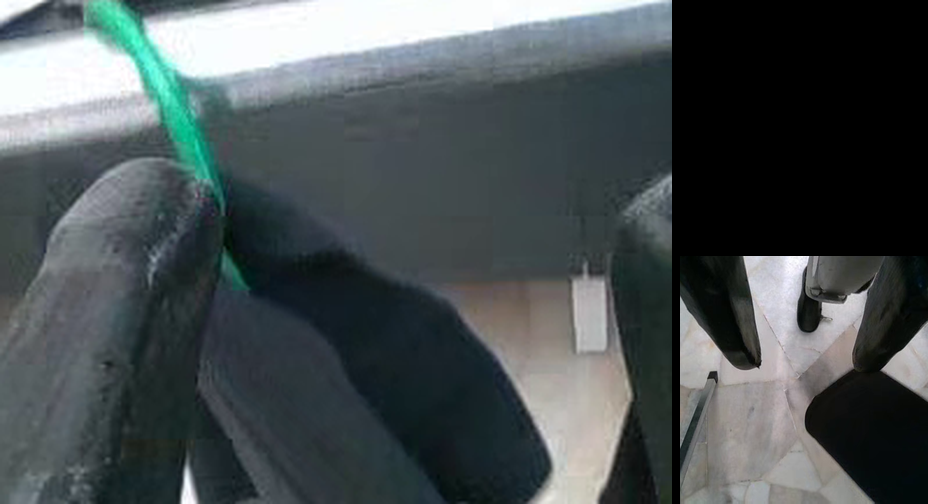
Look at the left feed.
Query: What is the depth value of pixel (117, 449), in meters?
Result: approximately 0.063 m
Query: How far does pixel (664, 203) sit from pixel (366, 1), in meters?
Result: approximately 0.100 m
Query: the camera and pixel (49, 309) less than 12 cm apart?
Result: yes
